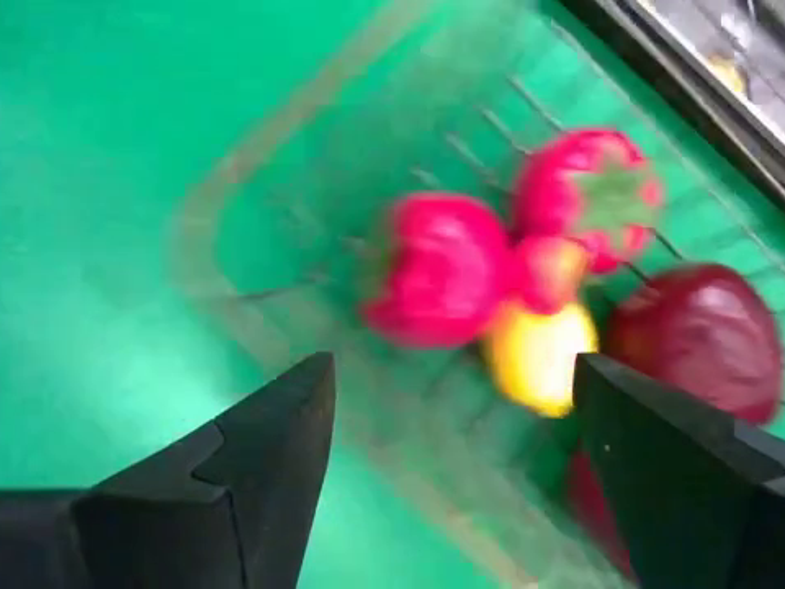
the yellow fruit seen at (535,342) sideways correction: 4 centimetres to the right
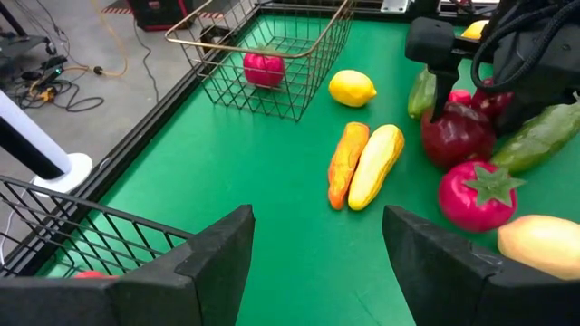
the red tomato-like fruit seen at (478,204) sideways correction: 16 centimetres to the right
